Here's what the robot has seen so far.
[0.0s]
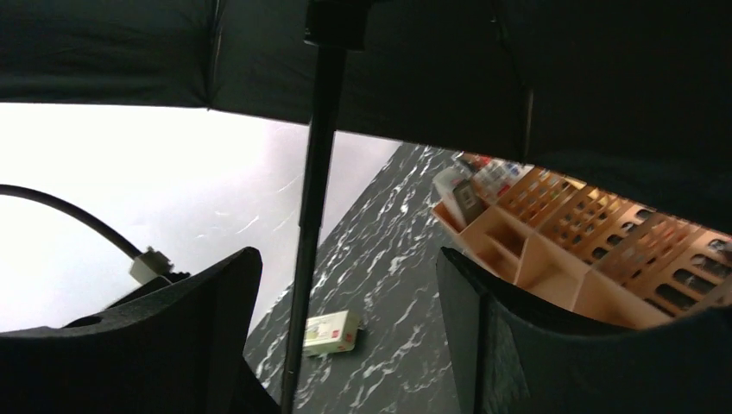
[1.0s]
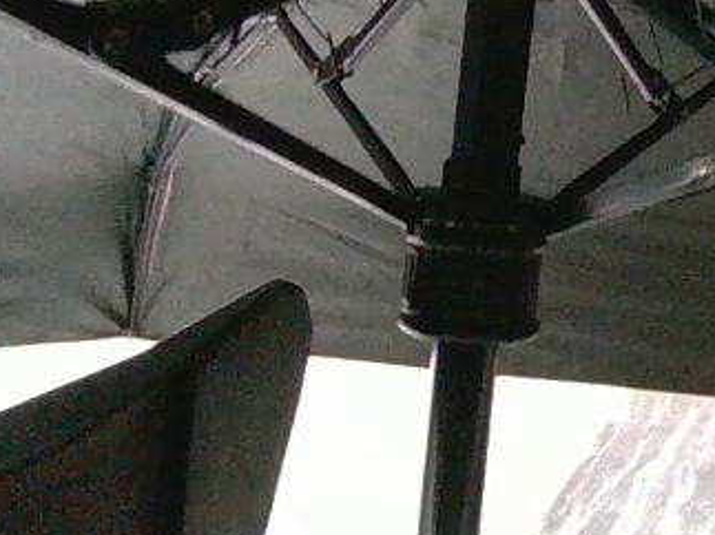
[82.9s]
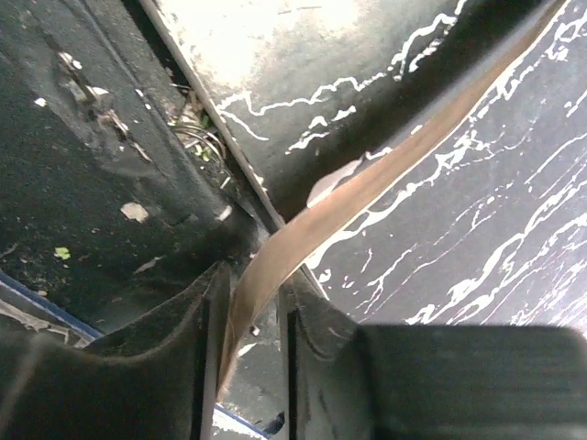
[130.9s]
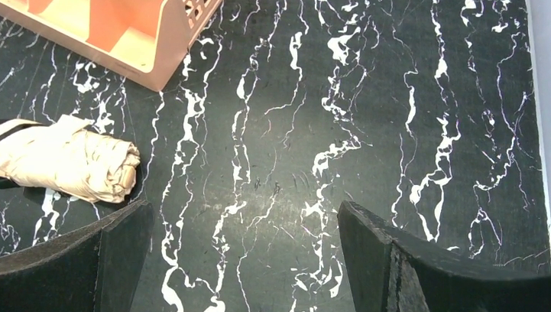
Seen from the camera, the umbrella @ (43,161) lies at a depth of 29.5 cm.
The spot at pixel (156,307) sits 30.9 cm from the camera.
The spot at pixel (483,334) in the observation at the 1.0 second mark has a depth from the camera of 18.9 cm.
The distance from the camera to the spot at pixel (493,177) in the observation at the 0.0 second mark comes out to 54.3 cm.
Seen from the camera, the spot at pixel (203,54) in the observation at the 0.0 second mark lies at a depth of 34.1 cm.
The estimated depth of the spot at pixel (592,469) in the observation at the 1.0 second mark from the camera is 86.7 cm.
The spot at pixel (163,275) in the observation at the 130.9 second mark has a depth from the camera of 31.9 cm.
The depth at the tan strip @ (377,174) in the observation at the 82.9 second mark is 14.7 cm.
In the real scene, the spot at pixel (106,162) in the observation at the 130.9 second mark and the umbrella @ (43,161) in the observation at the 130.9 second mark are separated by 5.7 cm, point to point.
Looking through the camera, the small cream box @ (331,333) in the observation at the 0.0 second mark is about 61.0 cm away.
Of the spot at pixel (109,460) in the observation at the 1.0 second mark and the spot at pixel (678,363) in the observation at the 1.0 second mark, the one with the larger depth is the spot at pixel (678,363) in the observation at the 1.0 second mark.
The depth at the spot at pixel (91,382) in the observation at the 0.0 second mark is 5.7 cm.
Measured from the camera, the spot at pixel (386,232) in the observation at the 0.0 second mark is 75.5 cm away.
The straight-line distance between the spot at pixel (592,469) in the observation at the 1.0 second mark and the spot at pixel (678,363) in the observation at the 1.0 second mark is 45.1 cm.
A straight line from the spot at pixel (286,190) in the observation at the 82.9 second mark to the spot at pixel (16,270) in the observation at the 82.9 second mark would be 8.5 cm long.
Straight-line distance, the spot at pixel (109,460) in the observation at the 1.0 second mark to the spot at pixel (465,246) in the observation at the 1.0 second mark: 10.8 cm.
